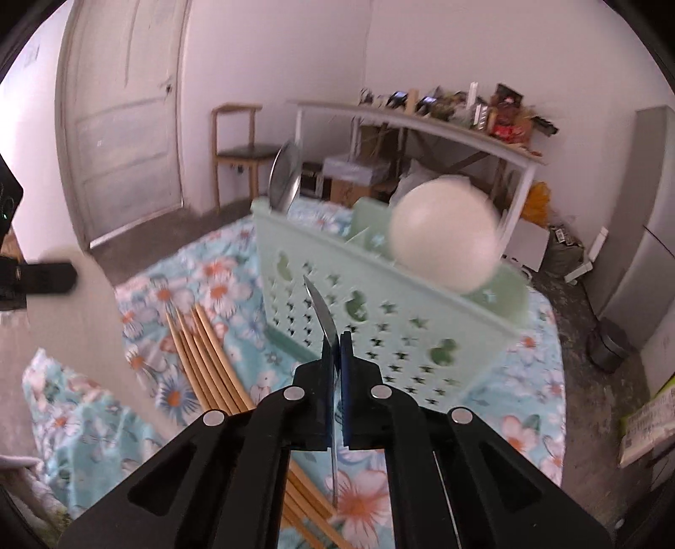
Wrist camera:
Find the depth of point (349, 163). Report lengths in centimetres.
129.7 centimetres
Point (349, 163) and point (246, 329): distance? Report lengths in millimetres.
1263 millimetres
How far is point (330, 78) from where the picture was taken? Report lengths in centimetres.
174.1 centimetres
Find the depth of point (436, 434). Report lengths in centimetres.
6.3 centimetres
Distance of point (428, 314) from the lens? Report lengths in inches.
5.0 inches
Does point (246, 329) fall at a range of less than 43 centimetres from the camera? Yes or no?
yes
